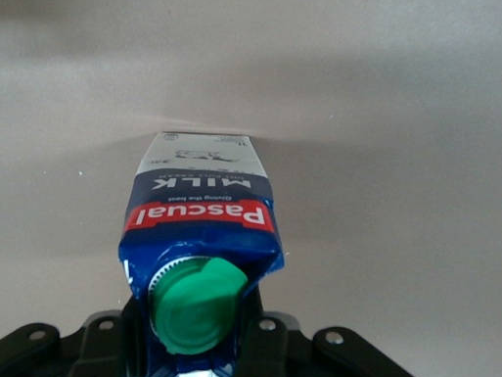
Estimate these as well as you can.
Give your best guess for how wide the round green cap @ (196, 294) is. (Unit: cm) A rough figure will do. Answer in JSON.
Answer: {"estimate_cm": 3}
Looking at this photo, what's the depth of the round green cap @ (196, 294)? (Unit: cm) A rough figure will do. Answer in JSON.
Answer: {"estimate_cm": 13}
